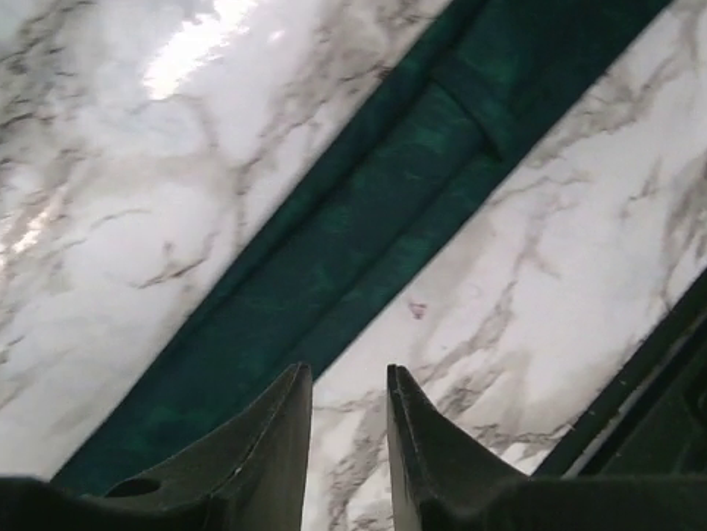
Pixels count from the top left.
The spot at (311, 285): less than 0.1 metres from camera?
no

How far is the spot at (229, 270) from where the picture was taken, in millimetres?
216 millimetres

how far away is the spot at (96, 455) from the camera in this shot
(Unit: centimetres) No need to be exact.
20 centimetres

